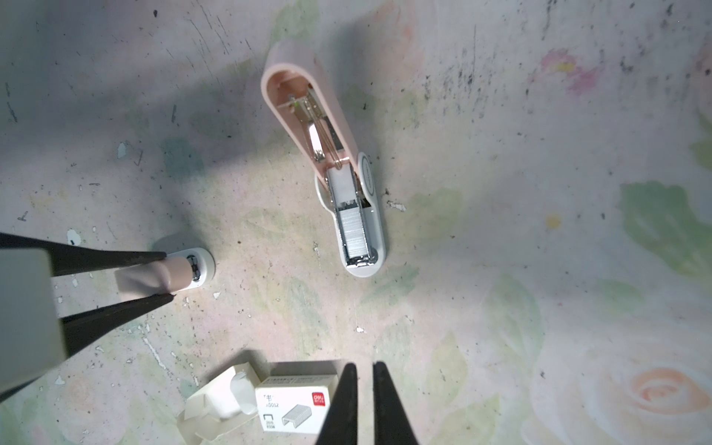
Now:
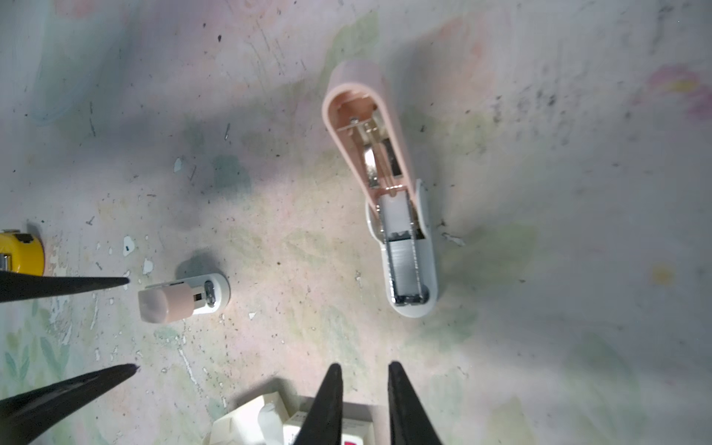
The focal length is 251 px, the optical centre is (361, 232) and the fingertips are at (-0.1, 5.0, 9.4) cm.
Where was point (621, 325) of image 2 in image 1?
[526, 264]
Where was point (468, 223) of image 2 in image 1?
[408, 190]
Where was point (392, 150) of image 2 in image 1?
[331, 125]
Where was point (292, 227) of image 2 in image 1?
[249, 206]
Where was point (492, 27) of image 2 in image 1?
[419, 12]
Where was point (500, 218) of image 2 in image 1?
[433, 184]
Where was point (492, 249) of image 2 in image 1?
[428, 212]
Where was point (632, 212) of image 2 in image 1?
[532, 173]
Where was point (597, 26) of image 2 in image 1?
[503, 14]
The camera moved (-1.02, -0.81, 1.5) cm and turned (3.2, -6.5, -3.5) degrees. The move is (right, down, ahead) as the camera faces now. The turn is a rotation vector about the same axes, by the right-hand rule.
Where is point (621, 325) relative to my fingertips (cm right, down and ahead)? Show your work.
Match in image 1: (526, 264)
Lens distortion: small
Corrected for the turn = (526, 264) rotated by (-3.2, 6.5, 3.5) degrees = (569, 294)
Shift in x = 569 - 621 = -52 px
Pixels from centre = 569 - 361 = 208 px
Depth = (focal length * move right - pixels from centre * move ahead) / shift = (251 * (-1.02) - 208 * 1.5) / (-52) = (-256.02 - 312) / (-52) = -568.02 / (-52) = 10.9 cm
Right of the camera ~ 11.3 cm
Down from the camera ~ 3.7 cm
From the fingertips = (right, down, depth) - fingertips = (11.3, 3.7, 10.9) - (-0.1, 5.0, 9.4) = (11.4, -1.3, 1.5) cm
Between the fingers? no
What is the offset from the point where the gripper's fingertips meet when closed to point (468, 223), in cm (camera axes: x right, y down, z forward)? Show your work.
Match in image 1: (408, 190)
Lens distortion: small
Corrected for the turn = (408, 190) rotated by (-3.2, 6.5, 3.5) degrees = (440, 207)
Shift in x = 440 - 468 = -28 px
Pixels from centre = 440 - 361 = 79 px
Depth = (focal length * move right - pixels from centre * move ahead) / shift = (251 * (-1.02) - 79 * 1.5) / (-28) = (-256.02 - 118.5) / (-28) = -374.52 / (-28) = 13.4 cm
Right of the camera = (x - centre x) * depth / focal length = (468 - 361) * 13.4 / 251 = 5.7 cm
Down from the camera = (y - centre y) * depth / focal length = (223 - 232) * 13.4 / 251 = -0.5 cm
From the fingertips = (right, down, depth) - fingertips = (5.7, -0.5, 13.4) - (-0.1, 5.0, 9.4) = (5.8, -5.5, 4.0) cm
Between the fingers? no
